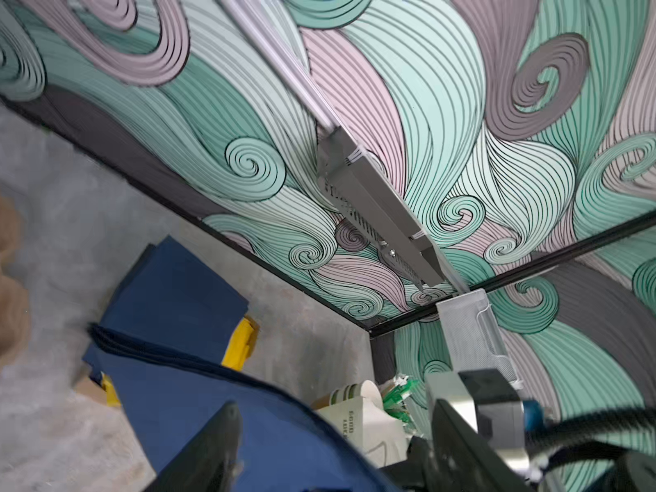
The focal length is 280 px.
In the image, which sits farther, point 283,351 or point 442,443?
point 283,351

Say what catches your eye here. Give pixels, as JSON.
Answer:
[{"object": "sheet", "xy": [272, 425]}]

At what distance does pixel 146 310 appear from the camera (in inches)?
17.06

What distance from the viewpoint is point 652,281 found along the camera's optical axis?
2.187 feet

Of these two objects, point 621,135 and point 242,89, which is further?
point 621,135

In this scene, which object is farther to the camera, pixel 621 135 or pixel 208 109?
pixel 621 135

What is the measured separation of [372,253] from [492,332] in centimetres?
41.4

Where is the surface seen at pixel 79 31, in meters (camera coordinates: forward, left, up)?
(0.437, 0.374, 0.302)

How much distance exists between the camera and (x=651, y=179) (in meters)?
0.65

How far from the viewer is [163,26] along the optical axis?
436 millimetres

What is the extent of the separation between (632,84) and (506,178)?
241 mm

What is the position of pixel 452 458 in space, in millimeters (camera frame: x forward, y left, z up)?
(77, -36, -57)

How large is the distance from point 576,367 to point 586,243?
33.7 cm

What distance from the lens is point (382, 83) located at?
0.50 m

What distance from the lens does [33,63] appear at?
462 mm

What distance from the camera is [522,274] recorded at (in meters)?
0.86

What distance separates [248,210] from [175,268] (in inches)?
9.75

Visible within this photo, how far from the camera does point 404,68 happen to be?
1.571 feet
